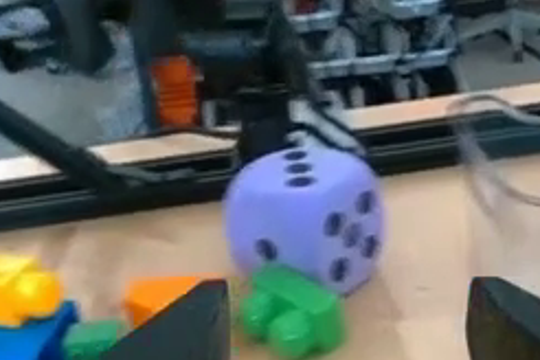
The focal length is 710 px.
In this image, is the purple die narrower than 0.2 m? Yes.
How far is the purple die from where the picture was taken? (in meters) Roughly 0.433 m from the viewpoint.
